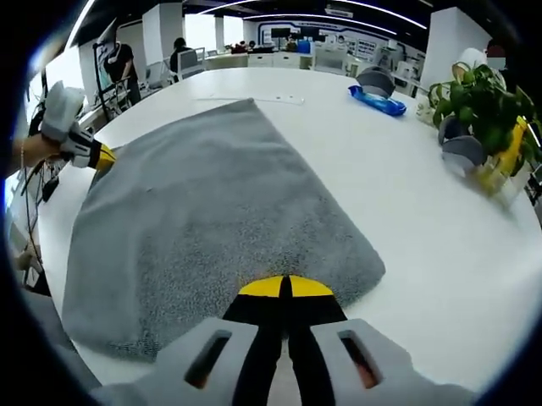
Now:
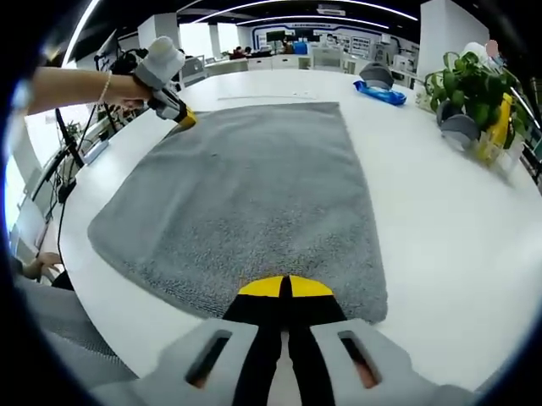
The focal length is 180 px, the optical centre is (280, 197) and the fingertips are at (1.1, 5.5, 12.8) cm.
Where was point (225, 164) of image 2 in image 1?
[165, 194]
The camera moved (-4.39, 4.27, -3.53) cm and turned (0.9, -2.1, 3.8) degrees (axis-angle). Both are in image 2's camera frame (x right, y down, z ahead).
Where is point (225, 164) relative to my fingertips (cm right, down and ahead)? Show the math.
In image 1: (165, 194)
Lens distortion: too large to triangulate
Estimated depth ≈ 21.1 cm
Right of the camera ≈ -6.7 cm
Down from the camera ≈ -4.1 cm
From the fingertips = (right, down, depth) − fingertips = (-6.7, -4.1, 21.1) − (1.1, 5.5, 12.8) = (-7.8, -9.6, 8.3) cm
Would the fingertips close on that exact spot? no
